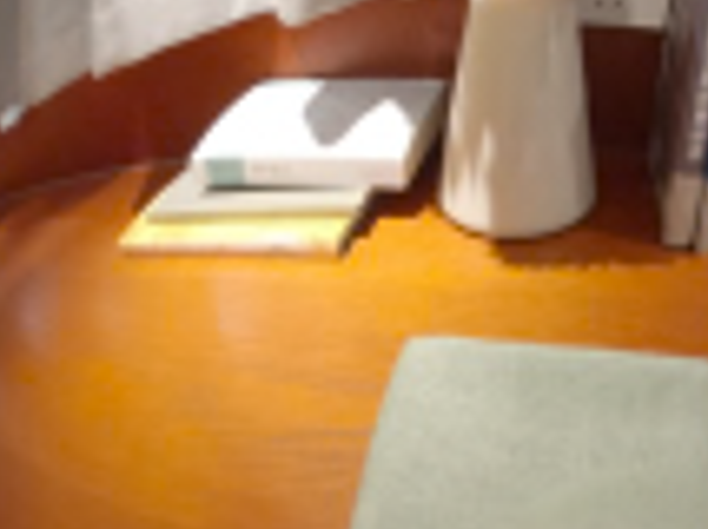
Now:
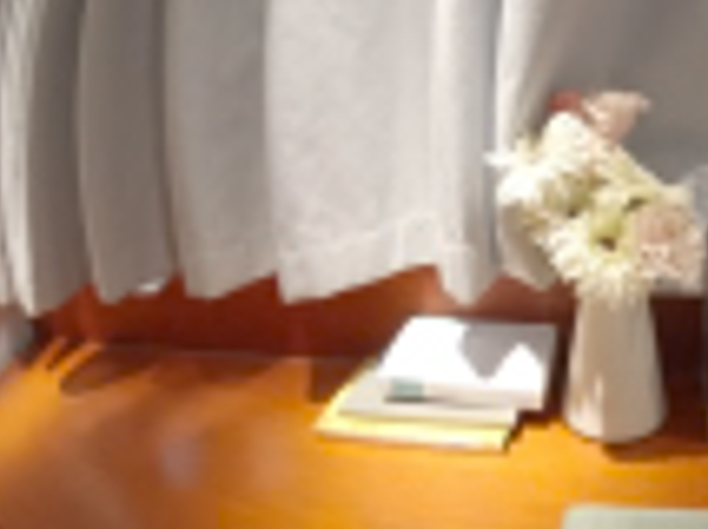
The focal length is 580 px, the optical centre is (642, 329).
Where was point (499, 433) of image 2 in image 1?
[338, 225]
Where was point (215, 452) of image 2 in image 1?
[27, 295]
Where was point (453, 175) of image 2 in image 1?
out of view
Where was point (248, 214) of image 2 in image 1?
out of view
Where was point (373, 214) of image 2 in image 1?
out of view
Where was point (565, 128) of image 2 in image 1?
out of view
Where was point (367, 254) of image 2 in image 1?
out of view
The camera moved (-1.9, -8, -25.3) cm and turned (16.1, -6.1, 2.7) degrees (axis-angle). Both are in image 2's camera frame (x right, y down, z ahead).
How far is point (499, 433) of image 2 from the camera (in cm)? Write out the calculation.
In image 1: (338, 225)
Lens distortion: too large to triangulate
Depth ~ 67.8 cm
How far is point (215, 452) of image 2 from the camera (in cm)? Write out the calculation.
In image 1: (27, 295)
Lens distortion: too large to triangulate
Depth ~ 62.8 cm
